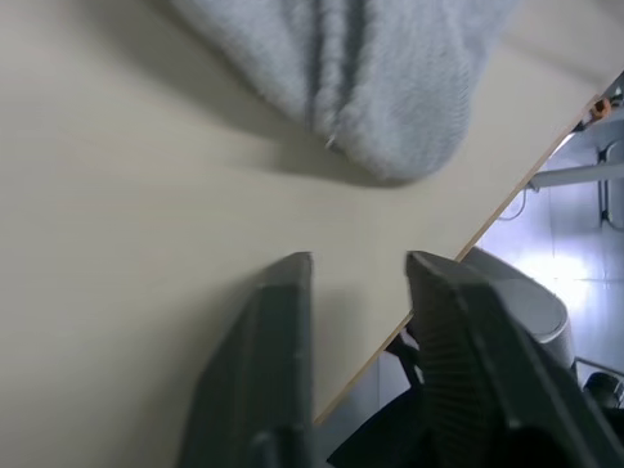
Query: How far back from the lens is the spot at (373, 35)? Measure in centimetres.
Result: 10.3 cm
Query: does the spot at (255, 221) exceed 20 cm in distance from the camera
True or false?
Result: false
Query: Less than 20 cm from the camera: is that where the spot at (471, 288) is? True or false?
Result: true
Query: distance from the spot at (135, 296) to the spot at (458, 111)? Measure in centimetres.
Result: 9.1 cm
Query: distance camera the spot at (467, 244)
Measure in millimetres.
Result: 140 mm
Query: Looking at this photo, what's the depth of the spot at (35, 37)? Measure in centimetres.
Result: 8.6 cm
